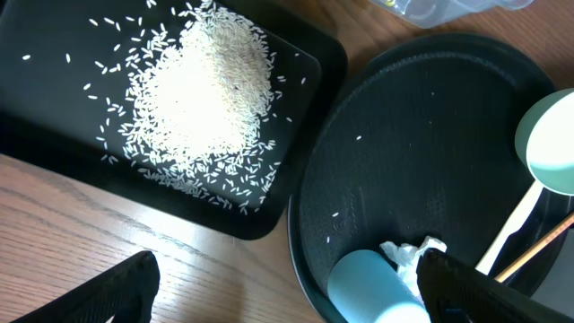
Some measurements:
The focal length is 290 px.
**The pale blue cup at x=371, y=297 is the target. Which way does the chopstick at x=505, y=273 have to move in the image to reach it, right or left?**
left

**Which way across the photo must the shallow black tray at x=50, y=119 be dragged so that it reaches the chopstick at x=505, y=273? Answer right or left.**
right

**For the shallow black tray at x=50, y=119 to reach the chopstick at x=505, y=273, which depth direction relative to the camera is needed: farther or closer?**
farther

**In the image, should the shallow black tray at x=50, y=119 move up or down to reach the pale blue cup at x=371, y=297?**
down

**Does the chopstick at x=505, y=273 lie closer to the camera than the pale blue cup at x=371, y=297, or farther from it?**
farther

**down or up in the image to bring the gripper closer to the chopstick at x=505, y=273?**
down

